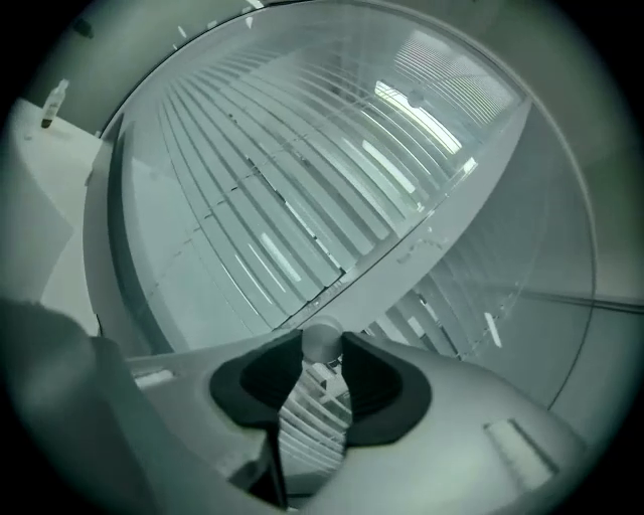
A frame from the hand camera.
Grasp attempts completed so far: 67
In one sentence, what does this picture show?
It shows a fisheye view past a gripper's two dark jaws towards a large, rounded, striped and reflective surface, with a small bottle off to the upper left.

Taking depth into account, what's the distance between the point located at 322,335 and the spot at pixel 417,250? Answer in cm. Use a full sentence.
Going straight from the point located at 322,335 to the spot at pixel 417,250 covers 9.5 cm.

Find the depth of the point located at 322,335. Answer in cm. Use a full sentence.
The photo places the point located at 322,335 at a depth of 10.2 cm.

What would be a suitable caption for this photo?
A gripper's dark jaws before a curved, striped, glassy surface.

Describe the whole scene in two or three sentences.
A wide, circular fisheye view in dim greenish-grey tones shows a large curved, shiny area crossed by pale slats or stripes and bright reflections, with a broad light-coloured bar running diagonally across it. A gripper with two dark jaws is at the bottom, with a small round pale shape just above the gap between them. A small whitish bottle stands on a pale surface at the upper left.

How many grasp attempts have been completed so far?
So far, 67 grasp attempts have been completed.

